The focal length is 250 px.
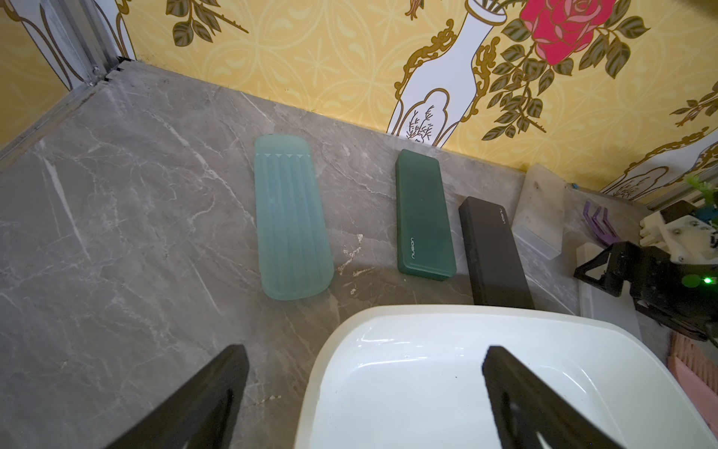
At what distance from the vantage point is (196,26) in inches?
14.33

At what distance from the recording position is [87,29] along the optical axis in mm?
346

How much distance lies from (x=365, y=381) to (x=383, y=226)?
0.175 m

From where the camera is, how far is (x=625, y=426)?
0.885 ft

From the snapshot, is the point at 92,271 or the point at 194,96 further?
the point at 194,96

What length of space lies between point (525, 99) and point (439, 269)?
0.349m

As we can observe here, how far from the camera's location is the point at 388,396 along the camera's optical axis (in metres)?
0.234

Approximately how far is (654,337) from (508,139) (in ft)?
1.213

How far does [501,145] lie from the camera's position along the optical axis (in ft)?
1.686

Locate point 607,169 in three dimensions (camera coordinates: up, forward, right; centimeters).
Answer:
(10.0, 55.2, 54.3)

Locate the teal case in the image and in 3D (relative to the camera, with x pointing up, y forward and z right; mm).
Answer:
(292, 221), at (-4, 302, -83)

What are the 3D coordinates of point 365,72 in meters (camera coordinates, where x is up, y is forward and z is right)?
(0.222, 0.411, 0.007)

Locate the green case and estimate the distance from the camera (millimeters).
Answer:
[423,217], 342 millimeters

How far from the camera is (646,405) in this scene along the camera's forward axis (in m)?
0.254

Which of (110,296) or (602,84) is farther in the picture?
(602,84)

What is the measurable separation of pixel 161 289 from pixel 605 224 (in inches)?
28.69

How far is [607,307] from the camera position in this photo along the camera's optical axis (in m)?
0.379

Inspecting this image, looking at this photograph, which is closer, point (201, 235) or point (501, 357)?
point (501, 357)

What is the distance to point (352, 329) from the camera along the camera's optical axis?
179 millimetres
